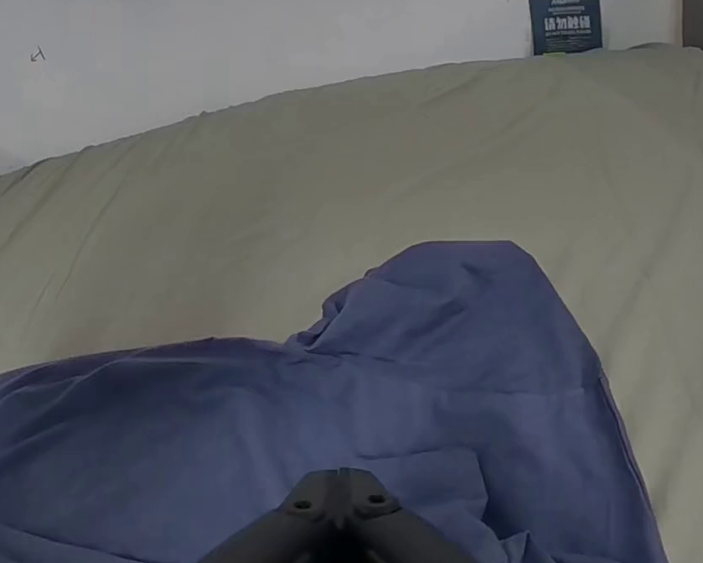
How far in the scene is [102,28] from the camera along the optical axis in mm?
938

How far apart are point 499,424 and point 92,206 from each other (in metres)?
0.690

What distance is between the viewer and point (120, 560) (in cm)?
24.3

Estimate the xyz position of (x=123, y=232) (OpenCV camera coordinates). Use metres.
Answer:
(-0.304, -0.064, 0.587)

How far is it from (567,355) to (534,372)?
1.02 inches

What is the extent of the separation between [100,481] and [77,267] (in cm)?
34.4

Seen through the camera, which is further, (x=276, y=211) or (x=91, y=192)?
(x=91, y=192)

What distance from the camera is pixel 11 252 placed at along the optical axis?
63.5 cm

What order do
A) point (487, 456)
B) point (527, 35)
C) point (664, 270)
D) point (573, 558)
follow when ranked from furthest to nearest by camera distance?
point (527, 35)
point (664, 270)
point (487, 456)
point (573, 558)

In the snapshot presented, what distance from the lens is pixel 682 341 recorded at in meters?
0.290

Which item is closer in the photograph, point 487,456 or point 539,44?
point 487,456

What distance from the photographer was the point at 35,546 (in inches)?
9.75

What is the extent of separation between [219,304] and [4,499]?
0.257 meters

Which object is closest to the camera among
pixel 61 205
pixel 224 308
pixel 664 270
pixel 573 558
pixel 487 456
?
pixel 573 558

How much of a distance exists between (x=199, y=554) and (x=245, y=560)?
22.3 cm

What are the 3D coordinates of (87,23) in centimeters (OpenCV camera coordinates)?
(-63.6, -62.5, 92.6)

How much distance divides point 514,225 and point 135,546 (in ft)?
1.334

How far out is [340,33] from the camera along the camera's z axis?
0.966 metres

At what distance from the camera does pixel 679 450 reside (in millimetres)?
235

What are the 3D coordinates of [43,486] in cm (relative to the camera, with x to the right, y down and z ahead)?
(-23.3, 15.7, 29.1)

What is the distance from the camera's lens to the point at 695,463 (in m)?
0.225

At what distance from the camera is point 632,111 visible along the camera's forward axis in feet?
1.876

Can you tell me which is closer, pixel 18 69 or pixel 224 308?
pixel 224 308
